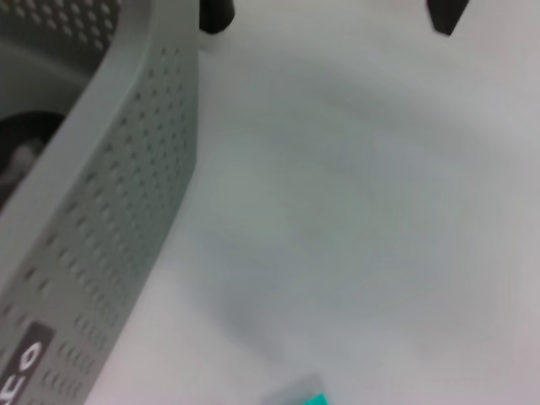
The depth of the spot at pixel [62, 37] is 11 in.
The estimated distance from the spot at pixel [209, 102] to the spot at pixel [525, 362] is 9 in.
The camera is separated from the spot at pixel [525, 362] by 11 in.
